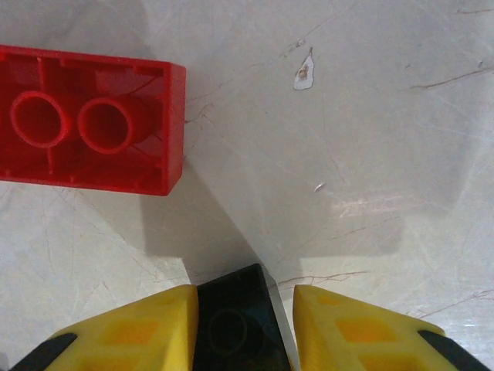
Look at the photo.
What distance separates the small black lego @ (x=236, y=321) from the camera? Roughly is fine.
82 mm
How far are the tips of the gripper jaws from the red lego @ (x=89, y=123)? Roughly is fine.
66 mm
